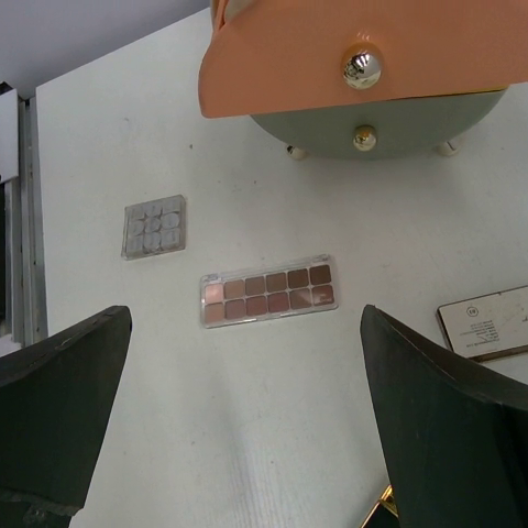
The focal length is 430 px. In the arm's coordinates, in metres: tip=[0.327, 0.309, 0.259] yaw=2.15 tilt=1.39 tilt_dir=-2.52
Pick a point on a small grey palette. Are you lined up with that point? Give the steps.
Small grey palette: pixel (154, 224)
Spot straight below the gripper: (321, 424)
Offset right in the image ~ -0.169 m
Offset up in the image ~ 0.211 m
Image right, in the arm's axes = (cos(yaw), sin(yaw)) = (cos(2.15), sin(2.15)) = (-0.547, 0.837)
Image up, in the arm's axes = (-sin(yaw), cos(yaw)) = (-0.837, -0.547)
Move = offset right * image right + offset up * image up = -0.169 * (-0.547, 0.837) + 0.211 * (-0.837, -0.547) = (-0.084, -0.257) m
Target = tip + move = (0.327, 0.309) + (-0.084, -0.257) = (0.243, 0.052) m
Length of the move = sqrt((-0.084)**2 + (-0.257)**2) = 0.270 m
Lined up (within 0.02 m)? 0.270 >= 0.02, so no
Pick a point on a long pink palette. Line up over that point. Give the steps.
Long pink palette: pixel (293, 288)
Spot straight below the gripper: (321, 424)
Offset right in the image ~ -0.019 m
Offset up in the image ~ 0.121 m
Image right, in the arm's axes = (cos(yaw), sin(yaw)) = (cos(2.15), sin(2.15)) = (-0.547, 0.837)
Image up, in the arm's axes = (-sin(yaw), cos(yaw)) = (-0.837, -0.547)
Move = offset right * image right + offset up * image up = -0.019 * (-0.547, 0.837) + 0.121 * (-0.837, -0.547) = (-0.091, -0.082) m
Target = tip + move = (0.327, 0.309) + (-0.091, -0.082) = (0.236, 0.227) m
Length of the move = sqrt((-0.091)**2 + (-0.082)**2) = 0.122 m
Lined up before the move (within 0.02 m)? 0.122 >= 0.02, so no
